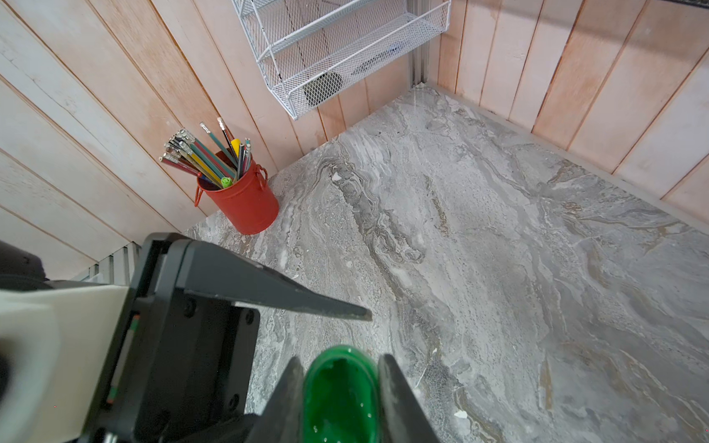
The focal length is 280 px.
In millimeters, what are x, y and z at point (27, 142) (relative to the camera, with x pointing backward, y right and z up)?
(-393, -491, 110)

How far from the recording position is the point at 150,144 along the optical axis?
48.1cm

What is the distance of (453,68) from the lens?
60.5cm

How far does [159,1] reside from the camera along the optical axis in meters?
0.382

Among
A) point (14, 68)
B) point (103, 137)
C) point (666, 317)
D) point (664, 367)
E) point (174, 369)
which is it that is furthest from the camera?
point (103, 137)

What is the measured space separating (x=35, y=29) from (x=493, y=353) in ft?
2.251

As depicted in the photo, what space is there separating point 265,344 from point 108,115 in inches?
16.48

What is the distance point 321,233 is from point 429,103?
14.53 inches

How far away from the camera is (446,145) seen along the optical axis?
0.536m

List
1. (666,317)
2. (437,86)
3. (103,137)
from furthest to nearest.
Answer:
(437,86)
(103,137)
(666,317)

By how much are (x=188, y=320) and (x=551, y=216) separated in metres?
0.465

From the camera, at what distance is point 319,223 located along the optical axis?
19.38 inches

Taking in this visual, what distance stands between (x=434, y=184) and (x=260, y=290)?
1.380 feet

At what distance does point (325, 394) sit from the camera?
10.1 centimetres

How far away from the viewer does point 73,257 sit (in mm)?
525

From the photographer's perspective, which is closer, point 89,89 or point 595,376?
point 595,376

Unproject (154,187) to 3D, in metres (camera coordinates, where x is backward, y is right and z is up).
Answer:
(-0.527, -0.391, 0.063)

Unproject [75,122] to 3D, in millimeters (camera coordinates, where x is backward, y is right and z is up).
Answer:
(-411, -434, 143)

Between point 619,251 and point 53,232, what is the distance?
891mm

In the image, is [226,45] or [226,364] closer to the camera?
[226,364]

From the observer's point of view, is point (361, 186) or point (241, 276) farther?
point (361, 186)

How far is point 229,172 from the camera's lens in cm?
44.8

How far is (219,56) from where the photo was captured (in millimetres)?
460
